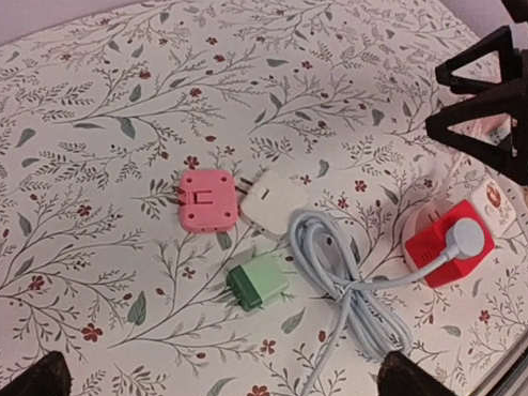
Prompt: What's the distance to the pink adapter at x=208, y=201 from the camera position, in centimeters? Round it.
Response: 36 centimeters.

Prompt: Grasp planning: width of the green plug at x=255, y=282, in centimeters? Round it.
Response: 5 centimeters.

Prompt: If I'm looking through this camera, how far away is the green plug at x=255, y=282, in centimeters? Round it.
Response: 32 centimeters.

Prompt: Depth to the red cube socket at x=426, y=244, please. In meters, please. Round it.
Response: 0.31 meters.

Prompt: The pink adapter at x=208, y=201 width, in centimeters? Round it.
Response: 6 centimeters.

